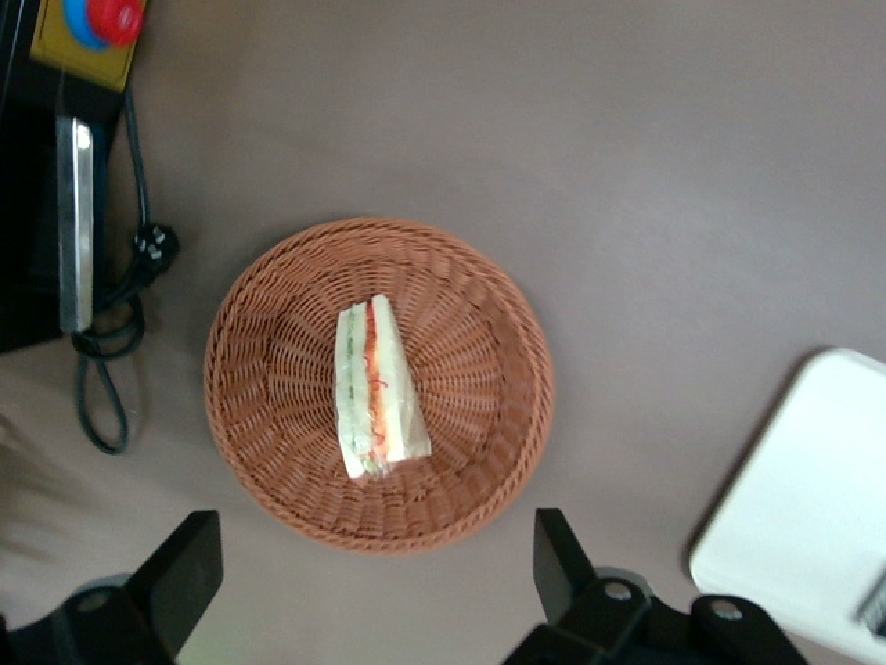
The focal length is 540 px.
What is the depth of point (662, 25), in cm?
42.9
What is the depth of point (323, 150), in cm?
45.9
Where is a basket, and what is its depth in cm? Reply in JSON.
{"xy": [277, 291], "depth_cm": 45.5}
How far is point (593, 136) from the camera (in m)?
0.448
